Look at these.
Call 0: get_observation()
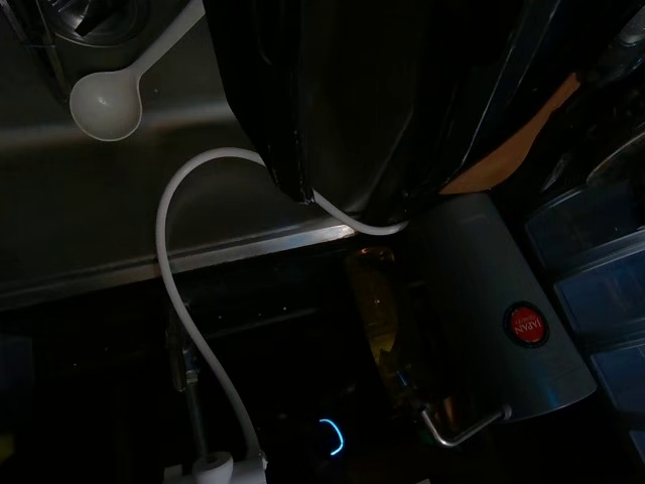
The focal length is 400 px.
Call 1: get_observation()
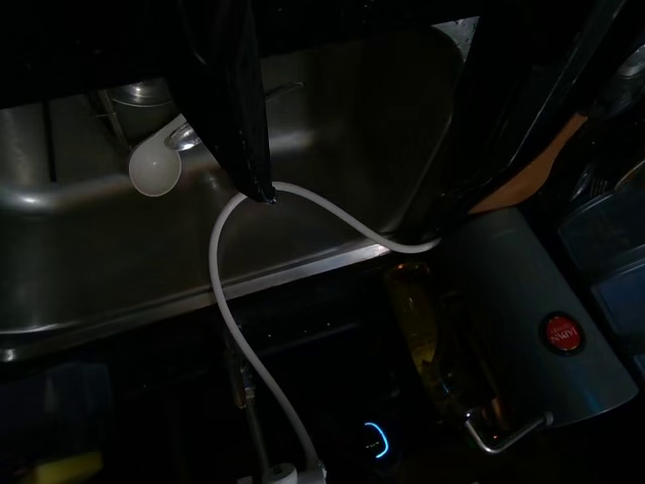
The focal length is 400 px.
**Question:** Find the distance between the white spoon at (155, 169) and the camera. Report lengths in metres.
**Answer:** 0.518 m

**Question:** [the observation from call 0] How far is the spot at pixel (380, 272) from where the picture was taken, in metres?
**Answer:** 0.569 m

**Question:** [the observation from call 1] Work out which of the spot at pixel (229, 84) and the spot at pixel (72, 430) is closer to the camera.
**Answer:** the spot at pixel (229, 84)

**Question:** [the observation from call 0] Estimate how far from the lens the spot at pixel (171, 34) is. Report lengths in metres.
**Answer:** 0.403 m

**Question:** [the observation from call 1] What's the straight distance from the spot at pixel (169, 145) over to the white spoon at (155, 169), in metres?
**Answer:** 0.037 m

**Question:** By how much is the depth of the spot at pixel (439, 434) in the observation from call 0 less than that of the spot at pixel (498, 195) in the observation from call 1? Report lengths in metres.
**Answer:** 0.084 m

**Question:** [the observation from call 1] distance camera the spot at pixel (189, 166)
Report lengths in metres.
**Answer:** 0.553 m

